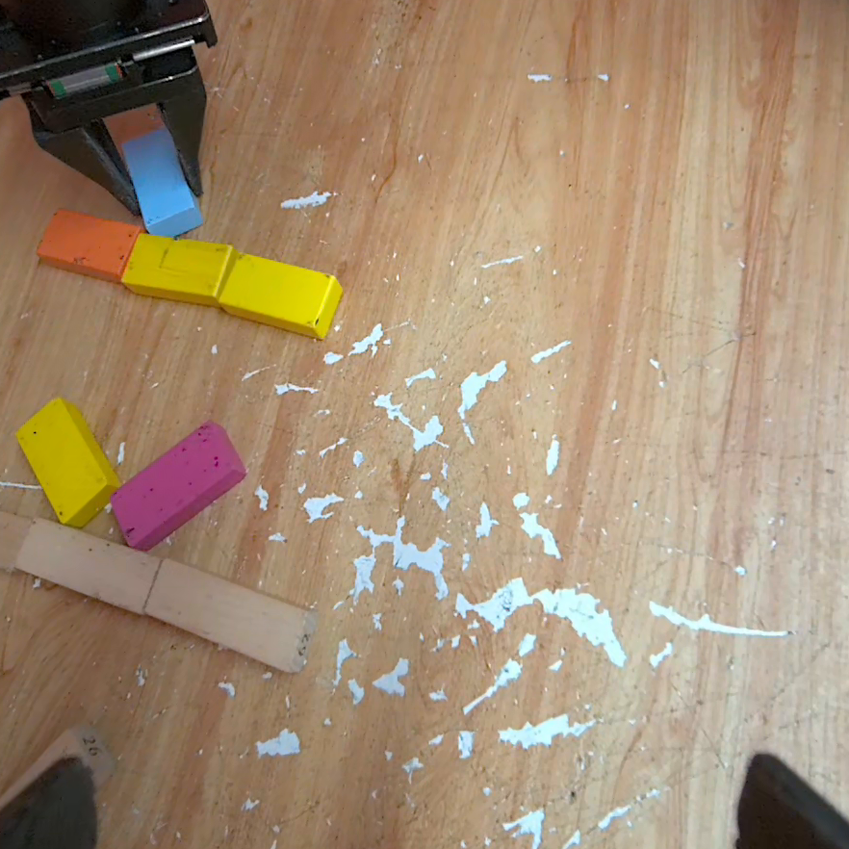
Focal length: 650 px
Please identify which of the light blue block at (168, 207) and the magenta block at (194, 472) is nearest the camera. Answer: The magenta block is closer.
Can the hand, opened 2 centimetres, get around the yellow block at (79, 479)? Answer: No
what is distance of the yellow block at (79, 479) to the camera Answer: I'd say 32.0 centimetres.
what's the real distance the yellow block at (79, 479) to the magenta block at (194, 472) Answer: Somewhere around 6.3 centimetres.
